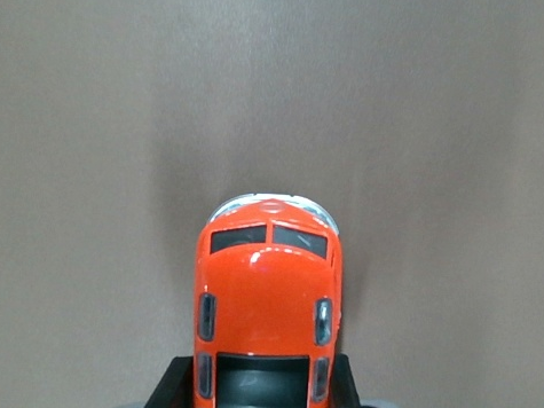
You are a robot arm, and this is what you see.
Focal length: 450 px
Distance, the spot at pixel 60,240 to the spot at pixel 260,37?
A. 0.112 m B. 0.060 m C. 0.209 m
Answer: A.
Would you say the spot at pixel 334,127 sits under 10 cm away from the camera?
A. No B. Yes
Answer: A.
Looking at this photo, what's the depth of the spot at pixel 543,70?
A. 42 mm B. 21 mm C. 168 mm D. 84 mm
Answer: C.
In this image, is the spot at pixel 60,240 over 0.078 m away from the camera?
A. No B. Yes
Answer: B.
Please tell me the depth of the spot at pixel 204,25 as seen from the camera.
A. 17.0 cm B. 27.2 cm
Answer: A.
